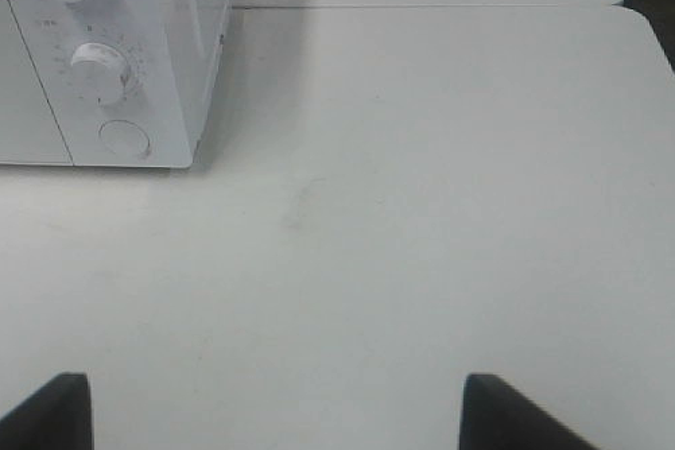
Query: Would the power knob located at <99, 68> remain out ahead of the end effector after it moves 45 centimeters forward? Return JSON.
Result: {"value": false}
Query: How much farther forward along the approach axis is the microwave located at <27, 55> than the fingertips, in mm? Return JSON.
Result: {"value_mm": 357}
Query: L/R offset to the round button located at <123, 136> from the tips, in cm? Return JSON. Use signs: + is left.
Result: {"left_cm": 10.4}
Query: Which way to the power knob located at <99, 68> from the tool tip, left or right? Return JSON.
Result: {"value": "left"}
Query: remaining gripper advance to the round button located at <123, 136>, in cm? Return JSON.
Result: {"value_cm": 38.7}
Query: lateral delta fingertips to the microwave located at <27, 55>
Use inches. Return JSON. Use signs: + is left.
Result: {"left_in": 6.1}
